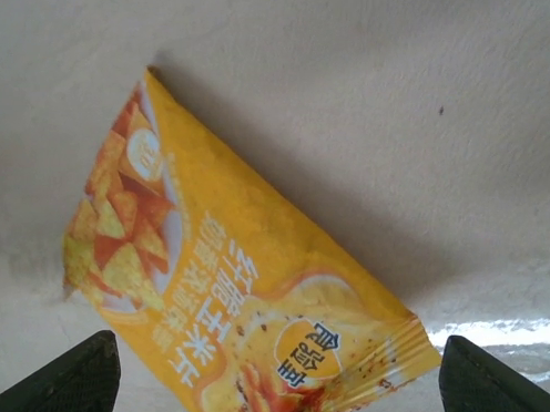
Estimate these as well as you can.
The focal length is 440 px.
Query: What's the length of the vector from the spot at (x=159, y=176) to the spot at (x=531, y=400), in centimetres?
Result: That's roughly 14 centimetres.
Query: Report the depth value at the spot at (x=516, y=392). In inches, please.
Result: I'd say 3 inches.
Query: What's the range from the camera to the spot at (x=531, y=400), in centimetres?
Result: Approximately 7 centimetres.
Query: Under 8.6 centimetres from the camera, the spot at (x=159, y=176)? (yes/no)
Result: No
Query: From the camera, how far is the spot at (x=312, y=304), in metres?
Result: The camera is 0.14 metres from the spot at (x=312, y=304).
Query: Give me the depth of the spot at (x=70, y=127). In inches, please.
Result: Looks like 8 inches.
